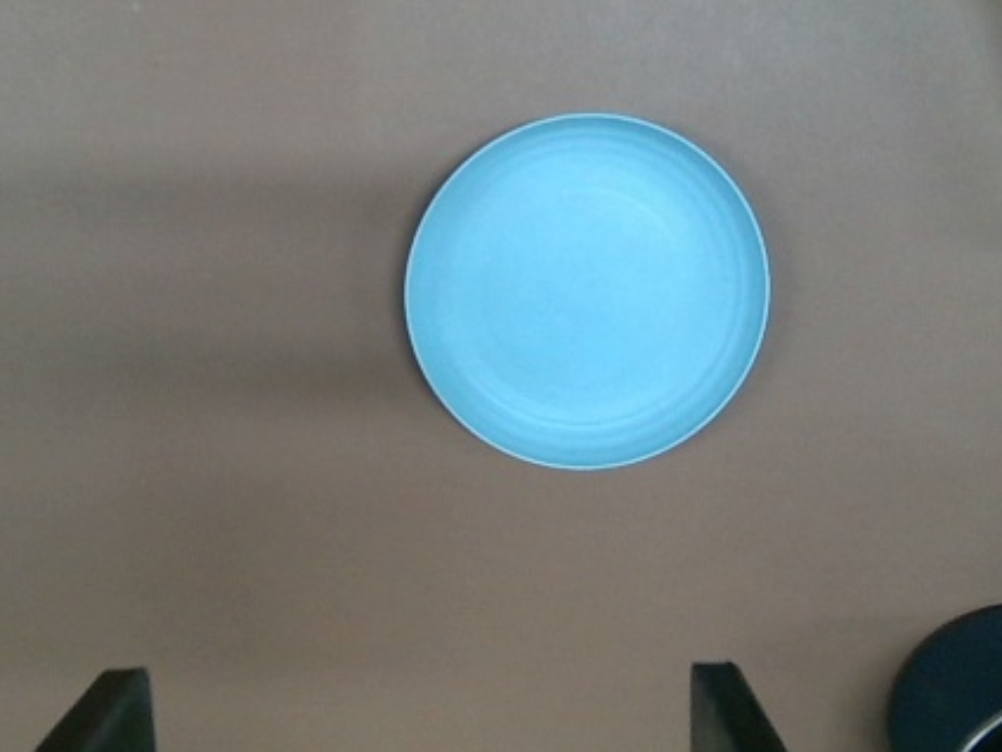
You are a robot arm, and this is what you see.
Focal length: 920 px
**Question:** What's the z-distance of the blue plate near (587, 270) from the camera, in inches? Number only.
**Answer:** 20.4

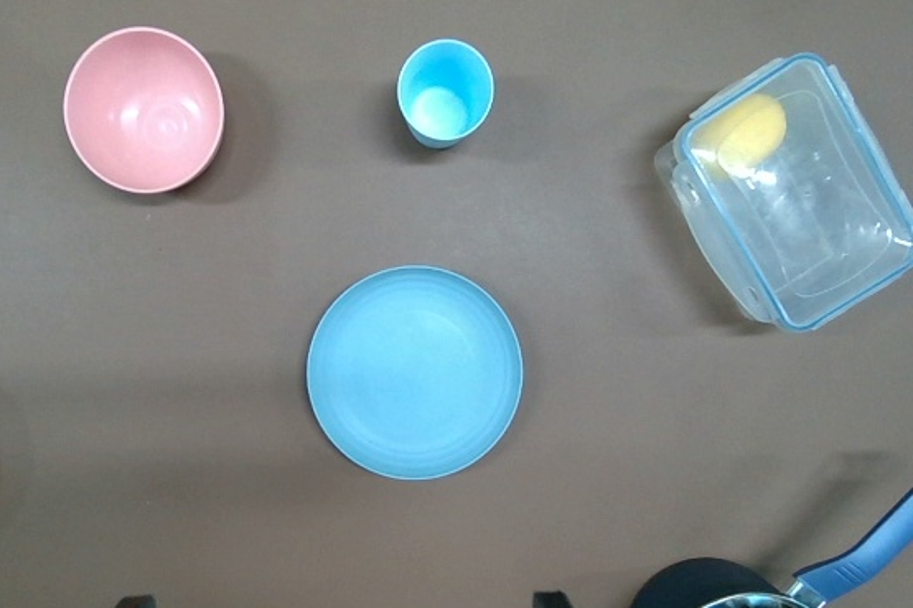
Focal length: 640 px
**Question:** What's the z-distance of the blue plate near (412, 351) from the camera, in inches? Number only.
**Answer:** 23.9

